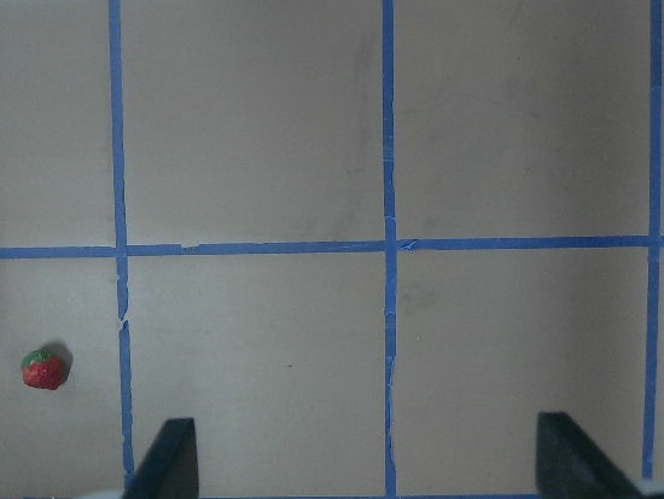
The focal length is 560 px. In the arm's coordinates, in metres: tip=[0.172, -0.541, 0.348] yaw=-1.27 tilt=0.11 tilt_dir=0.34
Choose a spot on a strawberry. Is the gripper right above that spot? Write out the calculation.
Strawberry: at (44, 370)
Spot straight below the gripper: (340, 294)
Gap right in the picture ≈ -0.259 m
Gap up in the picture ≈ -0.057 m
Picture right, in the arm's axes = (cos(yaw), sin(yaw)) = (cos(-1.27), sin(-1.27)) = (0.296, -0.955)
Picture up, in the arm's axes = (-sin(yaw), cos(yaw)) = (0.955, 0.296)
Move = gap right × picture right + gap up × picture up = -0.259 × (0.296, -0.955) + (-0.057) × (0.955, 0.296) = (-0.131, 0.230) m
Goal = tip + move = (0.172, -0.541) + (-0.131, 0.230) = (0.041, -0.311) m
Length of the move = √((-0.131)² + 0.230²) = 0.265 m
Lined up (within 0.02 m)? 0.265 ≥ 0.02, so no
